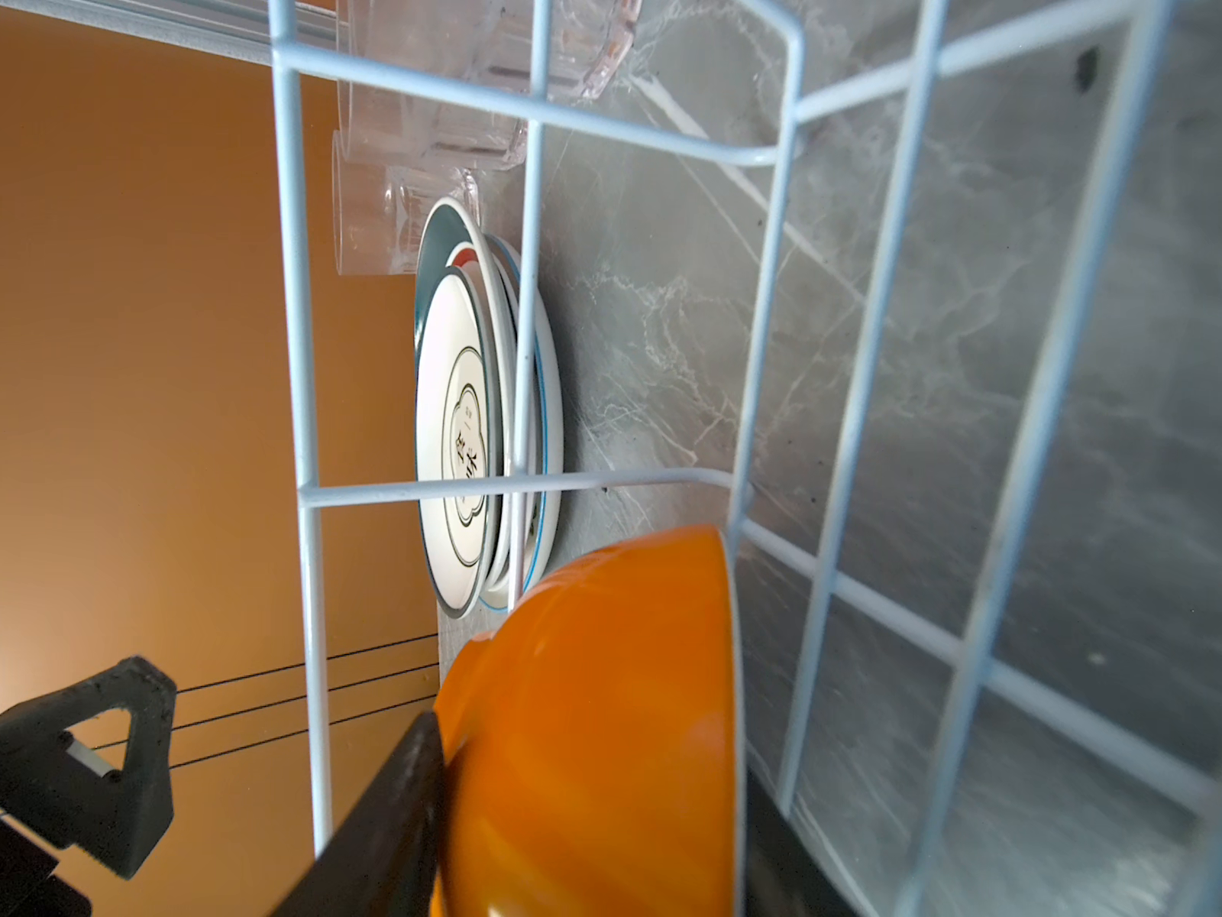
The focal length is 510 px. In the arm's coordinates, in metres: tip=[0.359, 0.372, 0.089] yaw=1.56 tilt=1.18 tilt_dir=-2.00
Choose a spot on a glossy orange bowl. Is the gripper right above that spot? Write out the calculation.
Glossy orange bowl: pixel (560, 857)
Spot straight below the gripper: (831, 654)
Gap right in the picture ≈ 0.025 m (as if seen from straight overhead; perspective puts the point's pixel left of the landing spot)
Gap up in the picture ≈ 0.002 m
Picture right, in the arm's axes = (cos(yaw), sin(yaw)) = (cos(1.56), sin(1.56)) = (0.011, 1.000)
Picture up, in the arm's axes = (-sin(yaw), cos(yaw)) = (-1.000, 0.011)
Move = gap right × picture right + gap up × picture up = 0.025 × (0.011, 1.000) + 0.002 × (-1.000, 0.011) = (-0.002, 0.025) m
Goal = tip + move = (0.359, 0.372) + (-0.002, 0.025) = (0.357, 0.397) m
Length of the move = √((-0.002)² + 0.025²) = 0.025 m
Lined up (within 0.02 m)? 0.025 ≥ 0.02, so no
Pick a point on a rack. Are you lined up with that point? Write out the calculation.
Rack: pixel (1110, 743)
Spot straight below the gripper: (831, 654)
Gap right in the picture ≈ 0.049 m
Gap up in the picture ≈ 0.008 m (as if seen from straight overhead; perspective puts the point's pixel below the landing spot)
Picture right, in the arm's axes = (cos(yaw), sin(yaw)) = (cos(1.56), sin(1.56)) = (0.011, 1.000)
Picture up, in the arm's axes = (-sin(yaw), cos(yaw)) = (-1.000, 0.011)
Move = gap right × picture right + gap up × picture up = 0.049 × (0.011, 1.000) + 0.008 × (-1.000, 0.011) = (-0.007, 0.049) m
Goal = tip + move = (0.359, 0.372) + (-0.007, 0.049) = (0.352, 0.421) m
Length of the move = √((-0.007)² + 0.049²) = 0.049 m
Lined up (within 0.02 m)? 0.049 ≥ 0.02, so no
